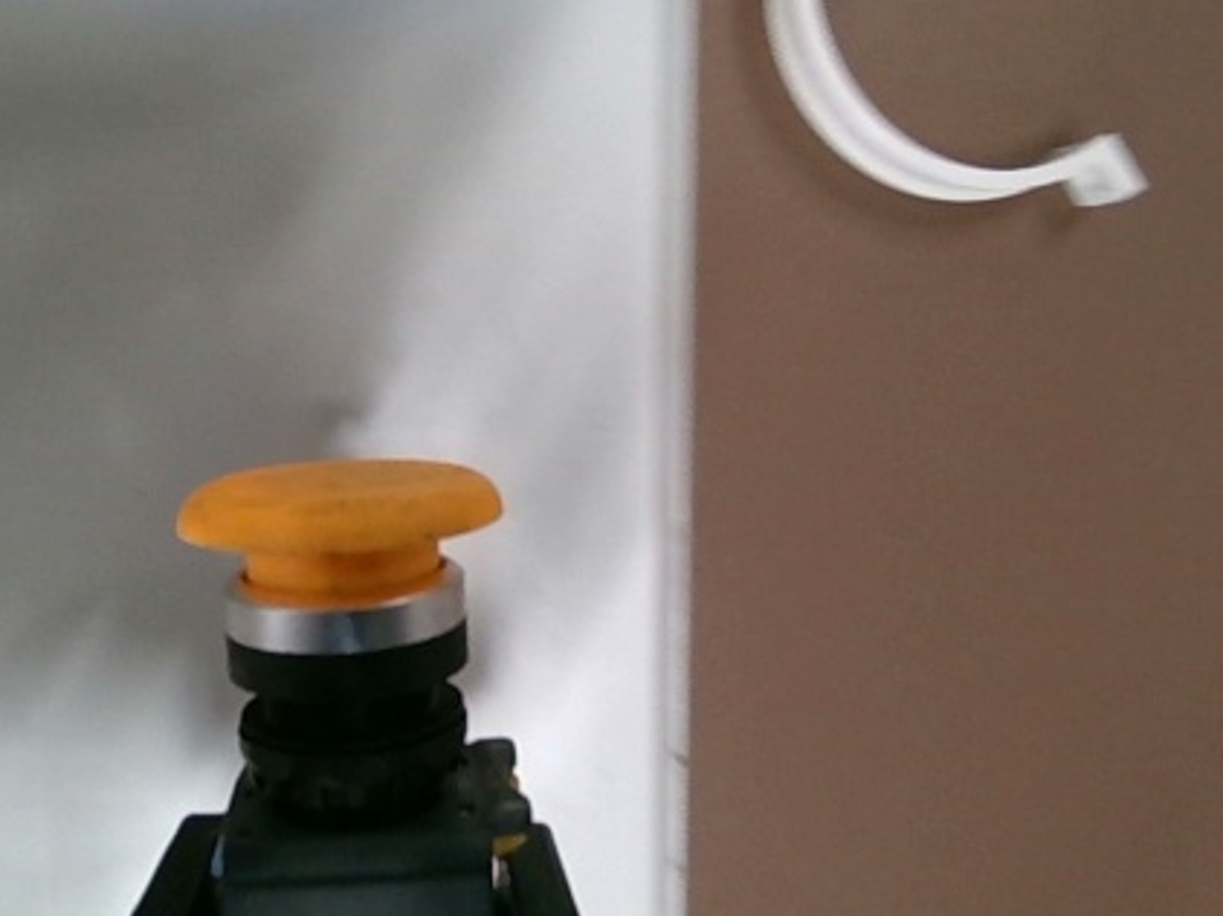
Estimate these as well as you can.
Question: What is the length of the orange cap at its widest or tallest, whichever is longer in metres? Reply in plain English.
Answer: It measures roughly 0.035 m.

